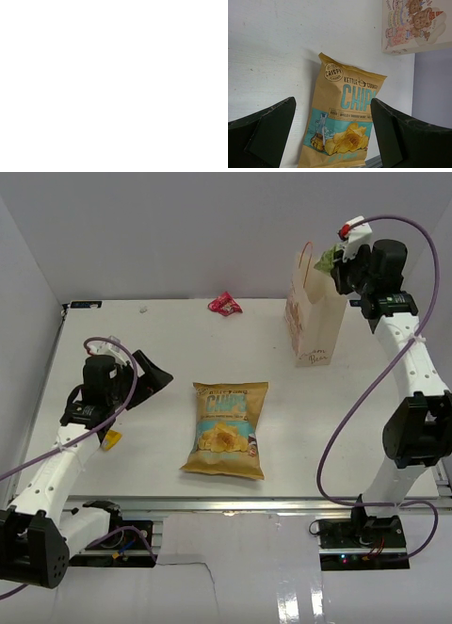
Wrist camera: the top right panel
Where along the depth axis is point (439, 130), counting from the camera (mm)? 59
From the camera's point of view, is the chips bag at (345, 122) more than 100 millimetres away? yes
What is the depth value of point (351, 72) (mm)? 323
What's the spatial distance between point (435, 118) and the chips bag at (345, 122) (mm)? 636
